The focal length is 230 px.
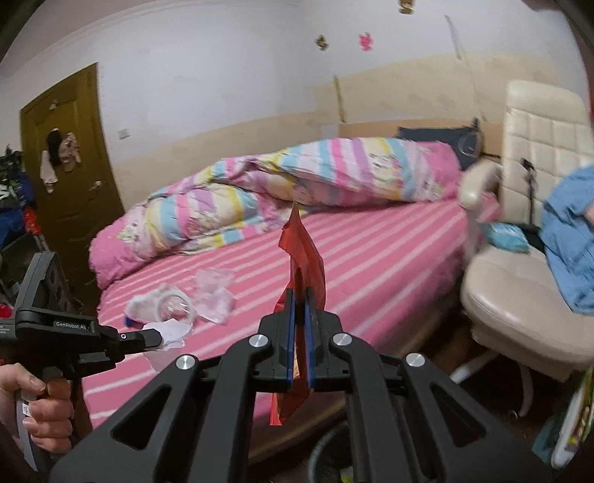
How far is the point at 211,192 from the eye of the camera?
0.914 m

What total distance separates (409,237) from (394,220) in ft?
0.459

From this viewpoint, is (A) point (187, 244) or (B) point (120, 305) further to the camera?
(A) point (187, 244)

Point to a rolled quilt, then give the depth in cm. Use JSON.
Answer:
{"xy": [279, 193], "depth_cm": 91.0}

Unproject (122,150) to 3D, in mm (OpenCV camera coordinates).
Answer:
(-1418, -731, 1387)

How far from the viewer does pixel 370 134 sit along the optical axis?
176.4 centimetres

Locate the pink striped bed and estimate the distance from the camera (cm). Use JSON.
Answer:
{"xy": [373, 253], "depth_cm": 61.1}

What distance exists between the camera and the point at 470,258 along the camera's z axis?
0.518 meters

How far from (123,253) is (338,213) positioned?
900 millimetres

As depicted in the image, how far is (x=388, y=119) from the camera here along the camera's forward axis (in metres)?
1.558

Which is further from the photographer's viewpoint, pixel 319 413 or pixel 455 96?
pixel 455 96

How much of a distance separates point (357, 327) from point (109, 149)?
2.080 metres

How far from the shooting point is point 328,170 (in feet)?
2.752

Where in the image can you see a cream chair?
(524, 283)

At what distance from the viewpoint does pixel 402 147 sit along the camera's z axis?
0.929m

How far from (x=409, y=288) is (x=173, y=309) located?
585 millimetres

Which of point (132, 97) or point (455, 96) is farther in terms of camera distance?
point (132, 97)

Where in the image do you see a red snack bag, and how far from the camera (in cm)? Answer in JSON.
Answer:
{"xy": [303, 257], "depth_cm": 12.4}

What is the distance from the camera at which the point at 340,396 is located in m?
0.473

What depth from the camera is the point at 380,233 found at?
0.705 m

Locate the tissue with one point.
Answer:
(170, 333)

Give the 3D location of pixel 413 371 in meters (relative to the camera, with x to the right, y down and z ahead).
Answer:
(0.039, 0.044, 0.062)
